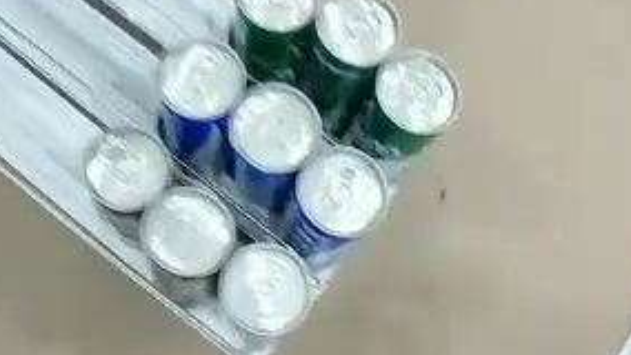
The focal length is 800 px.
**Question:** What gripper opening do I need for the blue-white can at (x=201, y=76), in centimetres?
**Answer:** 4.1 cm

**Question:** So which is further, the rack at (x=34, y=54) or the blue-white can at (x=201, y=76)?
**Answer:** The rack

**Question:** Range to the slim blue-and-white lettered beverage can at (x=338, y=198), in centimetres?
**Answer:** 44.8 cm

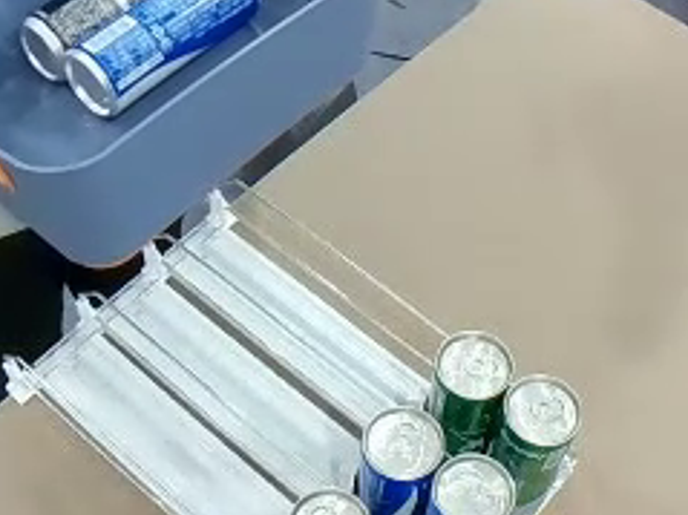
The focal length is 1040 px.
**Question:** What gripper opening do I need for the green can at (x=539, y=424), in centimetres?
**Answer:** 4.5 cm

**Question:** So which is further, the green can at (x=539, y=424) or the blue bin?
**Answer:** The green can

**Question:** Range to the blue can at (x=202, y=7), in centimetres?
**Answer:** 65.8 cm

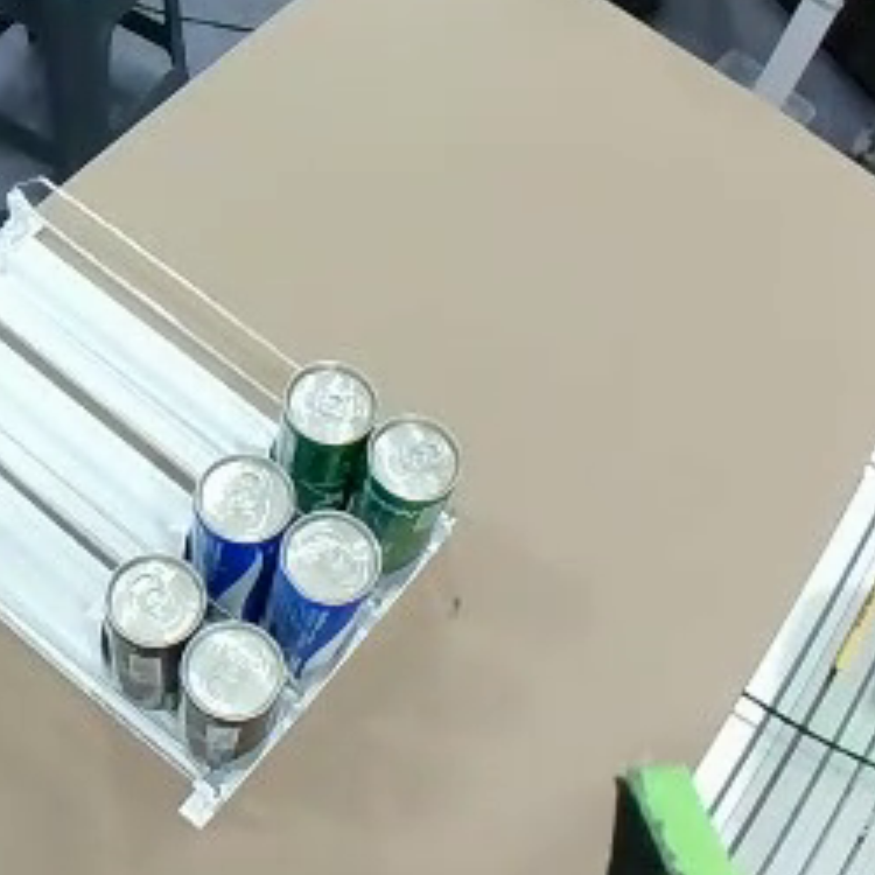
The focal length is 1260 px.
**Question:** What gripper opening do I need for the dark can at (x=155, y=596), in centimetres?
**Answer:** 4.4 cm

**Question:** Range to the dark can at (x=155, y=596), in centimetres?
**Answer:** 63.2 cm

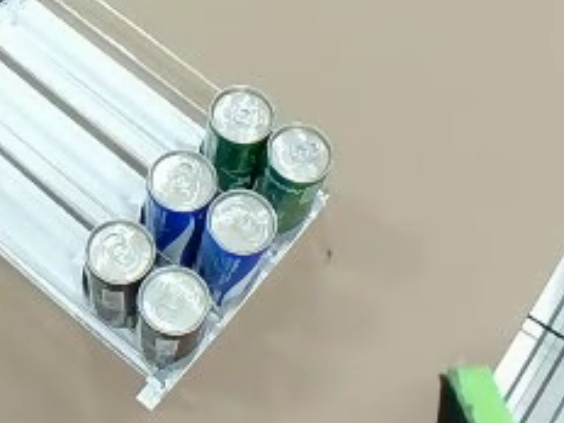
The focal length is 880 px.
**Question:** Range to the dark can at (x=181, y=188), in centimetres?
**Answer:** 64.2 cm

